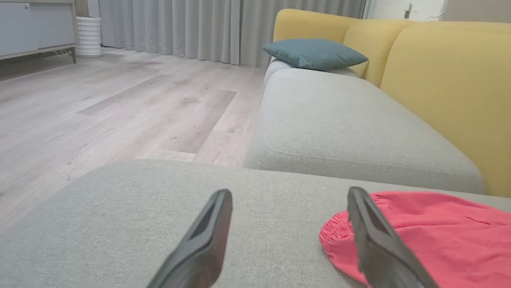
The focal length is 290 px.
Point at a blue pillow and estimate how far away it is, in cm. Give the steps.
Location: (315, 53)
Opposite edges: (269, 55), (363, 55)
Apparent size = 363 − 269 = 94 px
Real size ≈ 56.3 cm
Distance from the camera = focal length × real size ÷ apparent size = 290 × 56.3 ÷ 94 = 173.7 cm
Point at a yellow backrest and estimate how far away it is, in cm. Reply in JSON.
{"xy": [504, 93], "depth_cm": 70.5}
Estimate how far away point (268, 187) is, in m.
0.420
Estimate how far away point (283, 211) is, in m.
0.359
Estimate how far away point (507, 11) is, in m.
1.158
